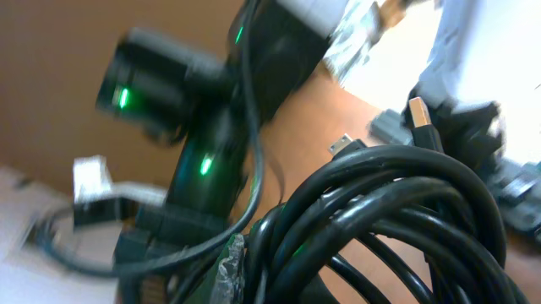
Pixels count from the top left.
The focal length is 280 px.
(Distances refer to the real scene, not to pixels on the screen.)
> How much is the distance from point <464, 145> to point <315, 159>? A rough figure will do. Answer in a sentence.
Measured in 3D, the distance from point <464, 145> to point <315, 159> is 13 in.
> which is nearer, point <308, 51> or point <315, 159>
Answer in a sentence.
Comparing point <308, 51> with point <315, 159>, the nearer to the camera is point <308, 51>.
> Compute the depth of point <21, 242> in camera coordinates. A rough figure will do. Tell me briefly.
From the lens, point <21, 242> is about 24 in away.
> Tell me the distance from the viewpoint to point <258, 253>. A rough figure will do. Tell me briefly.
The picture puts point <258, 253> at a depth of 3 in.
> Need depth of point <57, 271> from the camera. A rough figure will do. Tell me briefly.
The scene depth at point <57, 271> is 25 in.
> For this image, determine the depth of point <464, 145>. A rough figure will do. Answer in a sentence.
As far as I can tell, point <464, 145> is 11 in from the camera.
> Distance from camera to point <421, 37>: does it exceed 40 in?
yes
